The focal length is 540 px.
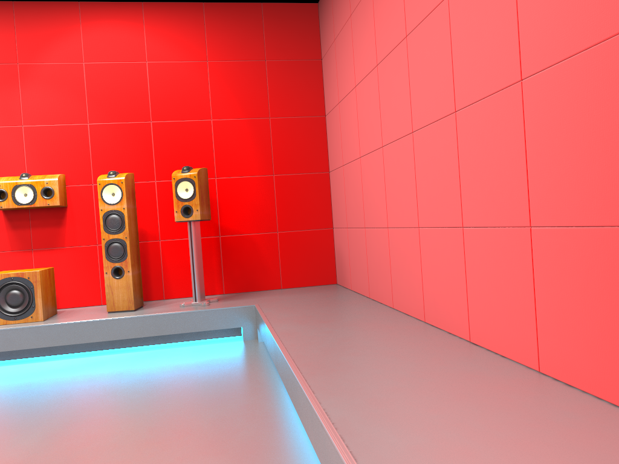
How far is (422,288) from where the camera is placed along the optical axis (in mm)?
2825

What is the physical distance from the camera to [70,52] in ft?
14.3

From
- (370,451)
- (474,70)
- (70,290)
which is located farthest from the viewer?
(70,290)

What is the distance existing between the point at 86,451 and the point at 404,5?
8.34 feet

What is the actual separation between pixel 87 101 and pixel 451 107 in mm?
3236

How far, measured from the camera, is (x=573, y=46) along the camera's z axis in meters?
1.56

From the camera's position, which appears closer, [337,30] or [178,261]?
[337,30]

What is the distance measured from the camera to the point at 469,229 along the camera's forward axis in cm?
226

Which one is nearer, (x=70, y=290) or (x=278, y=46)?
(x=70, y=290)

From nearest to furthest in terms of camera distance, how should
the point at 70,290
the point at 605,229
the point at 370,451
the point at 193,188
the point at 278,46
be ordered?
the point at 370,451 < the point at 605,229 < the point at 193,188 < the point at 70,290 < the point at 278,46

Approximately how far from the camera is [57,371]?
3338mm

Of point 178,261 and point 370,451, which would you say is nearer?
point 370,451

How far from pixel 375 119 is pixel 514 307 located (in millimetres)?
1780

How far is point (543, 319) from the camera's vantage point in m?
1.79

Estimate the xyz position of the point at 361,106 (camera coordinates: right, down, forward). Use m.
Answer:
(0.35, -0.86, 3.68)

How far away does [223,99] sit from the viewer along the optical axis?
15.1 feet

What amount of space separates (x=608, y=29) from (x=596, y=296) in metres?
0.73

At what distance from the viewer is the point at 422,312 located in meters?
2.84

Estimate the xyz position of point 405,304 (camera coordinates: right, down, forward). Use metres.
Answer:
(0.56, 0.42, 3.09)

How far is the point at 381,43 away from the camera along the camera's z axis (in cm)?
318

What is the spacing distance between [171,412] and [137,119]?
281cm

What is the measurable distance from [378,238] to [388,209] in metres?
0.31

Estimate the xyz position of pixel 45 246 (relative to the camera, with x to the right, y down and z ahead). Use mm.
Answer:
(-2139, 115, 4345)
